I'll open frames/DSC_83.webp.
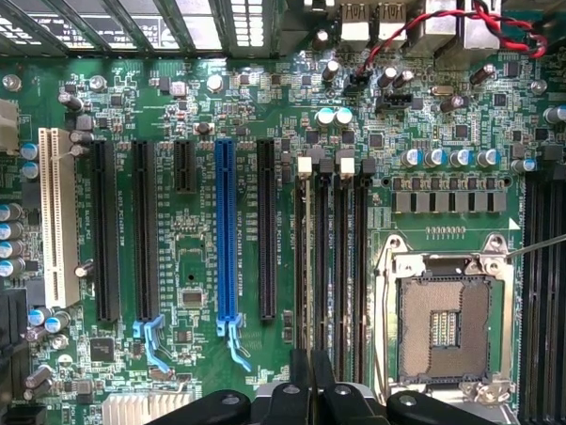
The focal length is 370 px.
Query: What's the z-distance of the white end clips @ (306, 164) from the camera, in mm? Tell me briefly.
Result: 180 mm or so.
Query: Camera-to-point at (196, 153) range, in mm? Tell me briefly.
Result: Roughly 193 mm from the viewpoint.
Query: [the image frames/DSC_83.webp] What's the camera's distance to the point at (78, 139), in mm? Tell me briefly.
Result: The camera is 180 mm from the point at (78, 139).
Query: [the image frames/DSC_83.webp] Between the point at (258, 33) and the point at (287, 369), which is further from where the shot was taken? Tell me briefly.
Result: The point at (287, 369) sits farther back.
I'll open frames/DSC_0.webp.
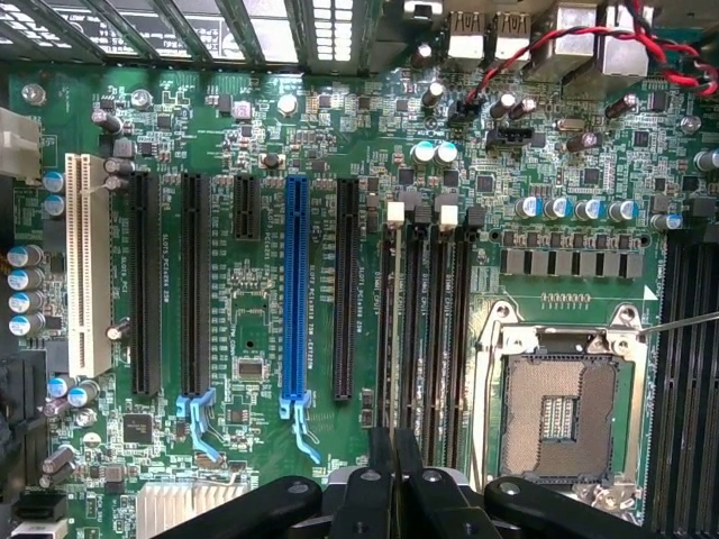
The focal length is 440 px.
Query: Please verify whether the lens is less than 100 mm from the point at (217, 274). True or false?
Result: false
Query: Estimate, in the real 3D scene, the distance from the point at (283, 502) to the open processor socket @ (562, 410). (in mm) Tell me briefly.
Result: 154 mm or so.
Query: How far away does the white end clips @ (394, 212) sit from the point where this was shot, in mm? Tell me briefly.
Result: The camera is 171 mm from the white end clips @ (394, 212).
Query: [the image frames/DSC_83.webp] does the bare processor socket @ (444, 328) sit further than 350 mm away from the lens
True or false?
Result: false
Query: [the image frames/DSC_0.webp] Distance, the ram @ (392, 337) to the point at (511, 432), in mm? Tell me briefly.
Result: Close to 70 mm.
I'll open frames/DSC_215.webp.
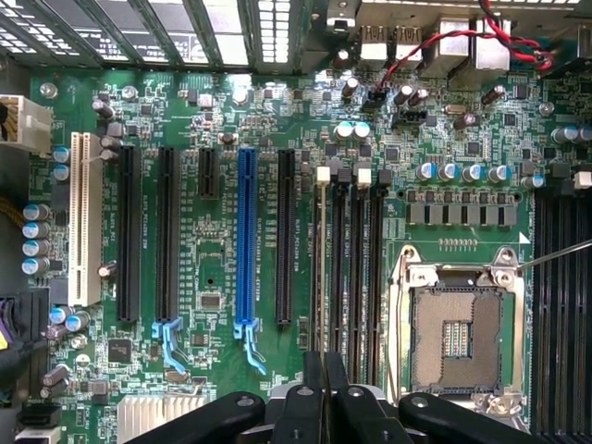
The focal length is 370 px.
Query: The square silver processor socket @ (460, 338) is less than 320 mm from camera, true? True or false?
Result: true
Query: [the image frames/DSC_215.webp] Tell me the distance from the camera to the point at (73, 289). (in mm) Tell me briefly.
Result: It's 180 mm away.
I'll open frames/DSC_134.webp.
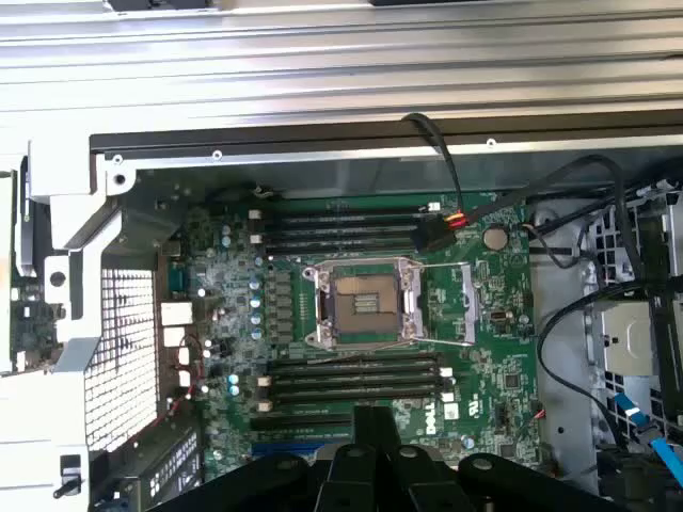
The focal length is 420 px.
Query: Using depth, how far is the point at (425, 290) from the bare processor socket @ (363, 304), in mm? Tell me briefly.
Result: Somewhere around 54 mm.
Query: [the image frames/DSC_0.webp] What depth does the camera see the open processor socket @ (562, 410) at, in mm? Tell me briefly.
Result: About 196 mm from the camera.
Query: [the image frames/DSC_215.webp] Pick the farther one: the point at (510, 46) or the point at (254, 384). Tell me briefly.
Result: The point at (254, 384) is farther.
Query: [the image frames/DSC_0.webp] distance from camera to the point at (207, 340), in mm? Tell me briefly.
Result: That's 188 mm.
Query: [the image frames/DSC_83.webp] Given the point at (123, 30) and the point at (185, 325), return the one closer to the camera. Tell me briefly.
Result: The point at (123, 30), I think.
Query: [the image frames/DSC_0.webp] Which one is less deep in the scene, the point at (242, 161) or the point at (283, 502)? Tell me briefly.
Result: The point at (283, 502) is nearer the lens.
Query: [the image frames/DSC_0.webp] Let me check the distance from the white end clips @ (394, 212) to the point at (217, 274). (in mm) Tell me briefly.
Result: Close to 79 mm.
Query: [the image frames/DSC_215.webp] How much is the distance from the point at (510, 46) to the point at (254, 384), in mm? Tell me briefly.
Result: About 187 mm, straight-line.
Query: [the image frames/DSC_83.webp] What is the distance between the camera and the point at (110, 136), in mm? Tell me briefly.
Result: Depth: 190 mm.
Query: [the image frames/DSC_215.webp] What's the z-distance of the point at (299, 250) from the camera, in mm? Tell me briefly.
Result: It's about 200 mm away.
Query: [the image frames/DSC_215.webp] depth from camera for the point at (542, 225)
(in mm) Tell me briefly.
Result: 205 mm, roughly.
